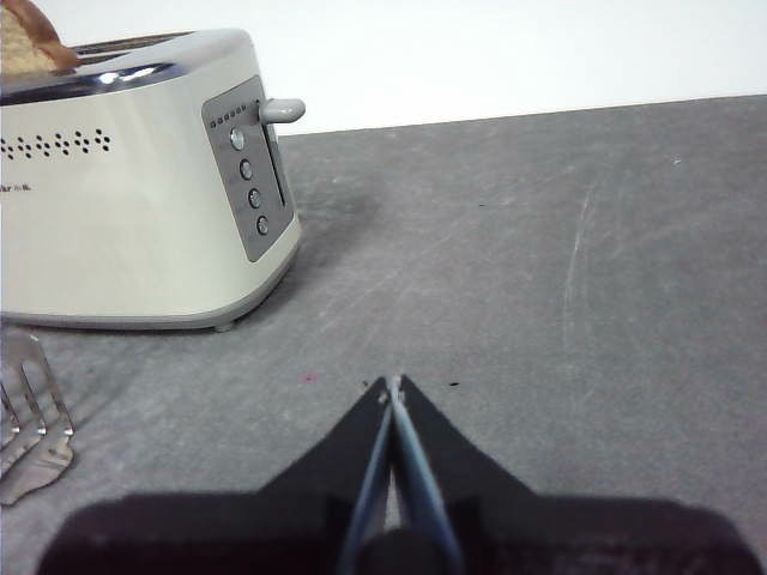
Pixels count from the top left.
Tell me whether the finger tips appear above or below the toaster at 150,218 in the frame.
Below.
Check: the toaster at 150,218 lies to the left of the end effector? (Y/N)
Y.
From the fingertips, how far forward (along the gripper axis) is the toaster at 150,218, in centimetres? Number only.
22.0
